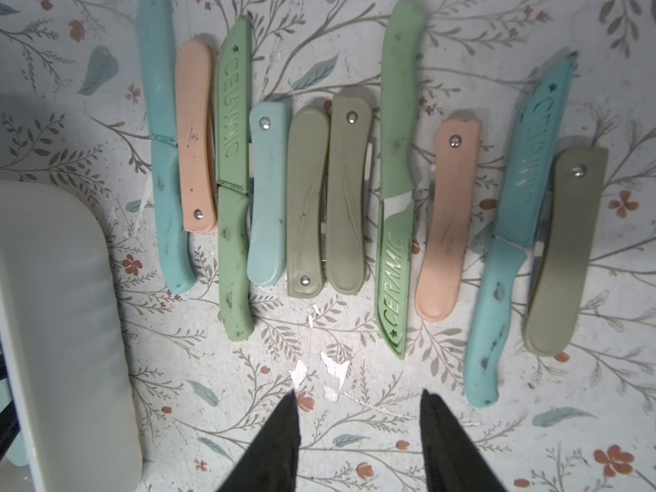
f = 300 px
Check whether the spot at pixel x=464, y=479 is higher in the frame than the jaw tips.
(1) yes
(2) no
(2) no
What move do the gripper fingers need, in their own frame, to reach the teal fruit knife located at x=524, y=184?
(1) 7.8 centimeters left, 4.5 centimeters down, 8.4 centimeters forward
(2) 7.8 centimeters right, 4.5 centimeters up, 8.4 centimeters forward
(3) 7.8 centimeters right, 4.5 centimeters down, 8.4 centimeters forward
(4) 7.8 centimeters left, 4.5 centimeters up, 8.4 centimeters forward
(2) 7.8 centimeters right, 4.5 centimeters up, 8.4 centimeters forward
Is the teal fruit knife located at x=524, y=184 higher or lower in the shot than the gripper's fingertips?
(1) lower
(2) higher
(2) higher
